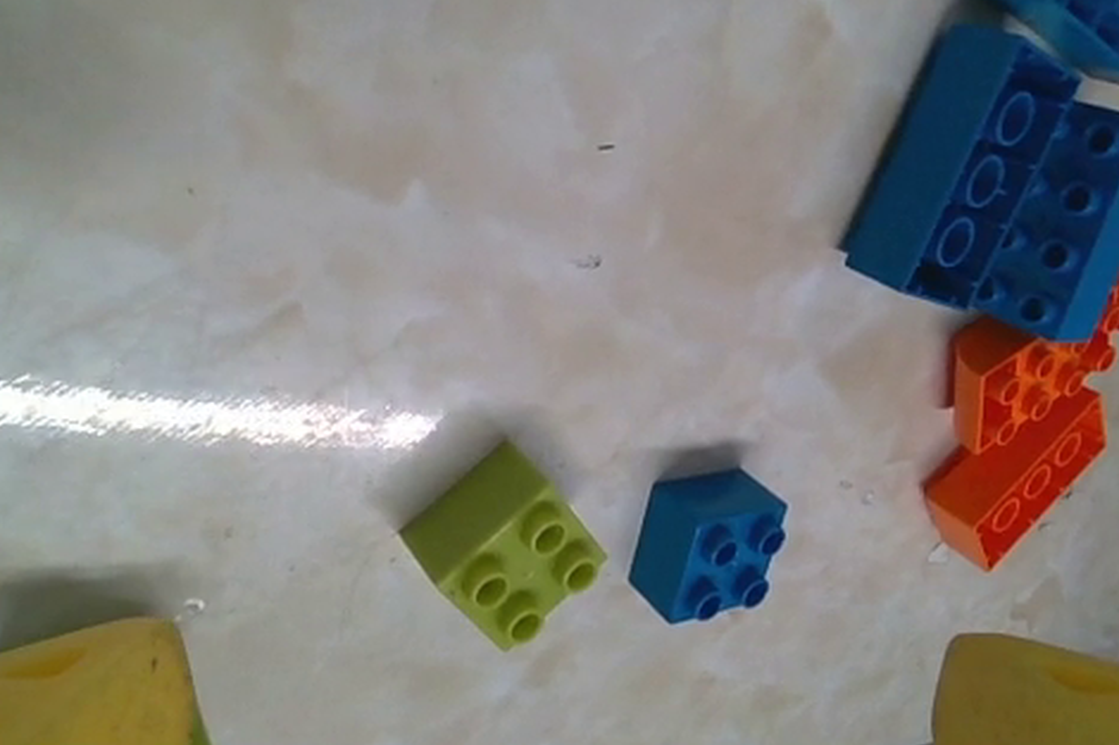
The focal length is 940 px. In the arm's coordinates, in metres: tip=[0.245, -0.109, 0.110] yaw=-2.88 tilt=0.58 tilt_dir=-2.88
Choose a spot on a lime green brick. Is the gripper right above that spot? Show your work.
Lime green brick: pixel (503, 543)
Where the gripper would land: (265, 320)
Error right in the picture ≈ 0.037 m
Error up in the picture ≈ -0.052 m
Picture right, in the arm's axes = (cos(yaw), sin(yaw)) = (cos(-2.88), sin(-2.88)) = (-0.966, -0.259)
Picture up, in the arm's axes = (-sin(yaw), cos(yaw)) = (0.259, -0.966)
Move = error right * picture right + error up * picture up = 0.037 * (-0.966, -0.259) + (-0.052) * (0.259, -0.966) = (-0.049, 0.041) m
Goal = tip + move = (0.245, -0.109) + (-0.049, 0.041) = (0.196, -0.068) m
Distance to move = sqrt((-0.049)^2 + 0.041^2) = 0.064 m
Lined up (within 0.02 m)? 0.064 >= 0.02, so no
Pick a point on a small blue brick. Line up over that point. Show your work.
Small blue brick: pixel (713, 527)
Where the gripper would land: (265, 320)
Error right in the picture ≈ 0.095 m
Error up in the picture ≈ -0.073 m
Picture right, in the arm's axes = (cos(yaw), sin(yaw)) = (cos(-2.88), sin(-2.88)) = (-0.966, -0.259)
Picture up, in the arm's axes = (-sin(yaw), cos(yaw)) = (0.259, -0.966)
Move = error right * picture right + error up * picture up = 0.095 * (-0.966, -0.259) + (-0.073) * (0.259, -0.966) = (-0.111, 0.046) m
Goal = tip + move = (0.245, -0.109) + (-0.111, 0.046) = (0.134, -0.063) m
Distance to move = sqrt((-0.111)^2 + 0.046^2) = 0.120 m
Lined up to begin with (within 0.02 m)? 0.120 >= 0.02, so no
